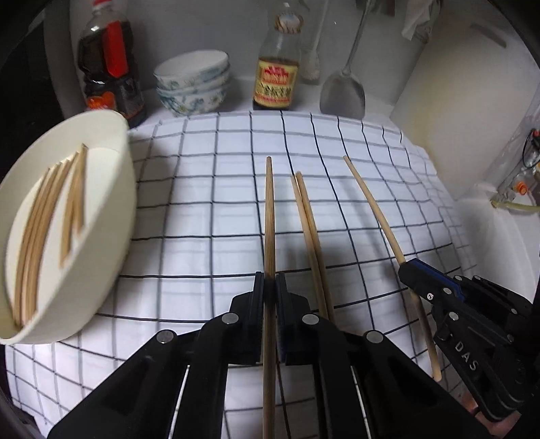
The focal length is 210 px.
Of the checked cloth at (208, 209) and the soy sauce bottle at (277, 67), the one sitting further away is the soy sauce bottle.
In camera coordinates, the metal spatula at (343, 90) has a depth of 29.2 cm.
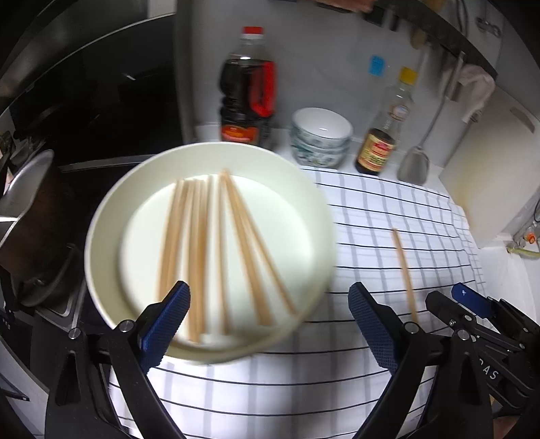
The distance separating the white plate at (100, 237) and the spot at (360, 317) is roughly 27.6 cm.
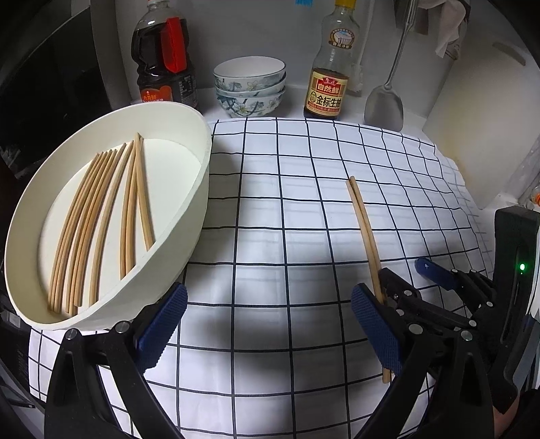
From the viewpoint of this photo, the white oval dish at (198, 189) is 13.2 cm away.
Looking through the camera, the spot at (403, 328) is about 6.3 cm away.
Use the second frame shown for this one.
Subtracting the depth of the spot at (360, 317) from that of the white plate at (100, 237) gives 10.1 cm.
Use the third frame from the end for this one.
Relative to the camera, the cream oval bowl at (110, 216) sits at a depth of 11.6 cm.
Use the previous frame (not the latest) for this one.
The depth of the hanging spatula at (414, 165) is 38.8 cm.
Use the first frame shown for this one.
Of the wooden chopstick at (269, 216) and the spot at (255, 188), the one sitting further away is the spot at (255, 188).
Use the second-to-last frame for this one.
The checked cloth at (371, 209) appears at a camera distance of 35.9 cm.
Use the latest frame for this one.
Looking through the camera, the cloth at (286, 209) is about 22.7 cm away.
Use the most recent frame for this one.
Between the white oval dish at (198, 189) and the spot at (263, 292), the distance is 10.3 cm.
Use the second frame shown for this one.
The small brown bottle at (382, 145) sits 35.6 cm from the camera.
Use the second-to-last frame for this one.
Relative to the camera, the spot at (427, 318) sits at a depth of 23.4 cm.
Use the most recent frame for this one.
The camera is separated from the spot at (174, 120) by 22.3 cm.
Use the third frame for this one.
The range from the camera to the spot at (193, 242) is 16.2 cm.
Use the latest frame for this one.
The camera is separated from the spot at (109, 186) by 20.2 cm.
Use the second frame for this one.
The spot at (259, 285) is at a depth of 22.7 cm.
